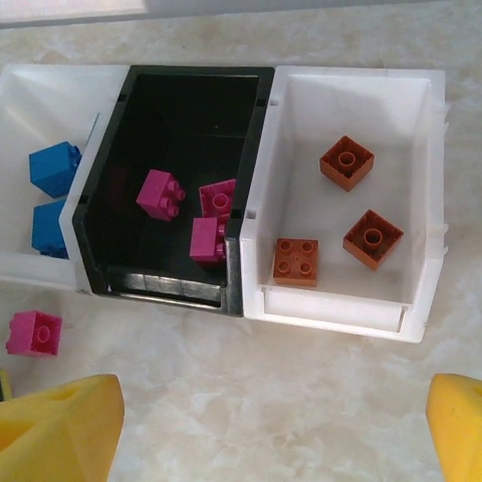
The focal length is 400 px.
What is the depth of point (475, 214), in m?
0.312
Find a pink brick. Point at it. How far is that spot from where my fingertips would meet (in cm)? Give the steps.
Where the fingertips would meet: pixel (276, 394), depth ≈ 9.3 cm
Pink brick: pixel (35, 330), depth ≈ 30.2 cm
Forward = object depth - fingertip depth = 30.2 - 9.3 = 20.9 cm
Right of the fingertips ≈ -18.4 cm
Down from the fingertips ≈ 3.1 cm
Straight-line distance = sqrt(forward^2 + right^2 + down^2) = sqrt(20.9^2 + (-18.4)^2 + 3.1^2) = 28.0 cm
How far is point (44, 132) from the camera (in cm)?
37.9
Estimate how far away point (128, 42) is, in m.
0.444
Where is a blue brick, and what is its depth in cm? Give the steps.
Position in the image: (53, 165)
Edge pixels: (42, 190), (60, 143)
Size in pixels = sqrt((60 - 42)^2 + (190 - 143)^2) = 50 px
Real size ≈ 4.6 cm
Depth = focal length * real size / size in pixels = 400 * 4.6 / 50 = 36.8 cm
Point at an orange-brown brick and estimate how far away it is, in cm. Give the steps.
Position in the image: (296, 255)
Edge pixels: (274, 260), (317, 263)
Size in pixels = sqrt((317 - 274)^2 + (263 - 260)^2) = 43 px
Real size ≈ 3.2 cm
Depth = focal length * real size / size in pixels = 400 * 3.2 / 43 = 29.8 cm
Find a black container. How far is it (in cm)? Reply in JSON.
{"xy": [189, 123], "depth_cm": 35.6}
